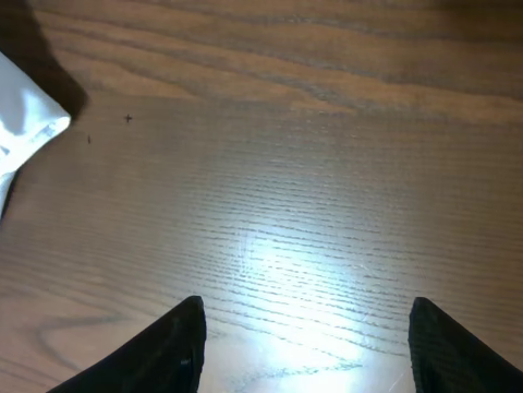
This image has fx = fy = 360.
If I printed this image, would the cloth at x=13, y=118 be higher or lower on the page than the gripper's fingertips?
Higher
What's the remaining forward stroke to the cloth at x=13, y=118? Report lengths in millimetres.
165 millimetres
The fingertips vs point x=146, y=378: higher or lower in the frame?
Higher
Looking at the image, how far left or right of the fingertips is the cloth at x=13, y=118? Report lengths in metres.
Left: 0.201 metres
